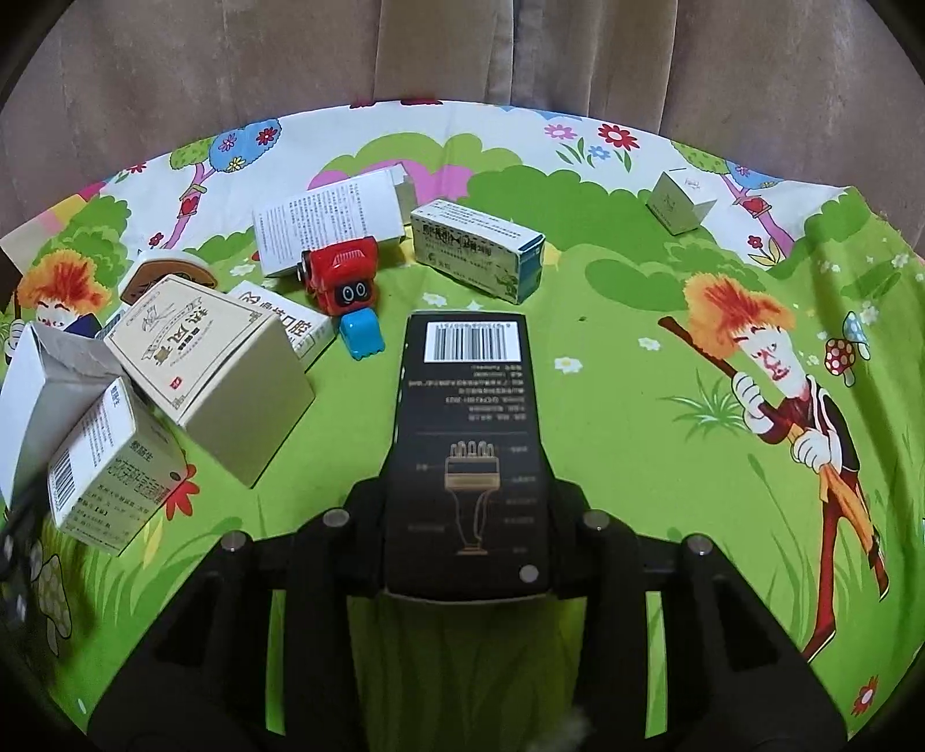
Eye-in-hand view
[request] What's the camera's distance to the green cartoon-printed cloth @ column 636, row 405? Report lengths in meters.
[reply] 0.143 m
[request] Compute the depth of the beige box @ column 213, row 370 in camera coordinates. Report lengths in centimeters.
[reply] 8.9 cm
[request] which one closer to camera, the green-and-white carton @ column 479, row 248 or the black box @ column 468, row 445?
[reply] the black box
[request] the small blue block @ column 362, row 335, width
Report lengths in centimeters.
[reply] 1.8 cm
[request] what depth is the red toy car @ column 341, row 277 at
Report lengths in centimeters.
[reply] 14.7 cm
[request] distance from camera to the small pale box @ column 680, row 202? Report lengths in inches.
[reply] 8.9 in
